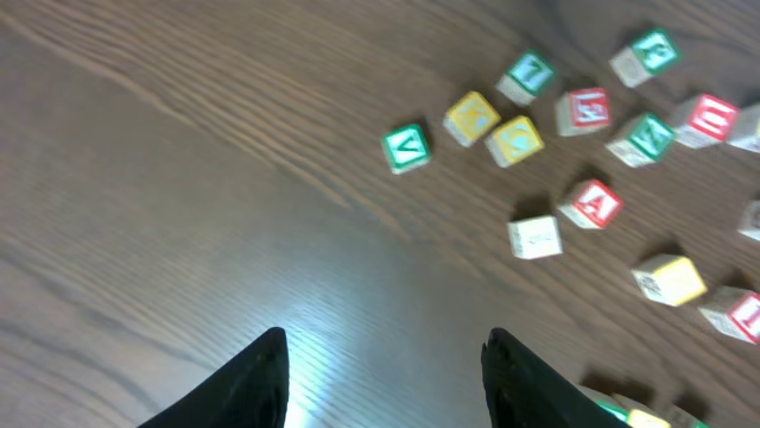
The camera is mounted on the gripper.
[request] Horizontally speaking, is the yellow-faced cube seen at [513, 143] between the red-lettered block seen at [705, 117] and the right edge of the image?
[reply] no
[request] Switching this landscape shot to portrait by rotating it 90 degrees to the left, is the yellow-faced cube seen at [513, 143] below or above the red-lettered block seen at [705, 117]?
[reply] below
